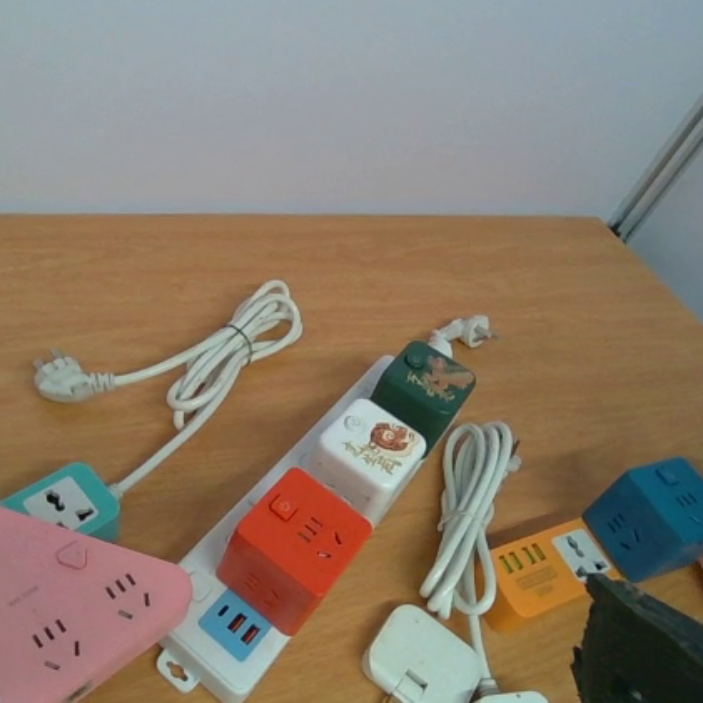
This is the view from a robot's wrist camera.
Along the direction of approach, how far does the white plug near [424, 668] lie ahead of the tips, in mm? 211 mm.
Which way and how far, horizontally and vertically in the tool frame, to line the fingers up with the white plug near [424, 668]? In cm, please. Move the gripper 9.5 cm right and 25.6 cm down.
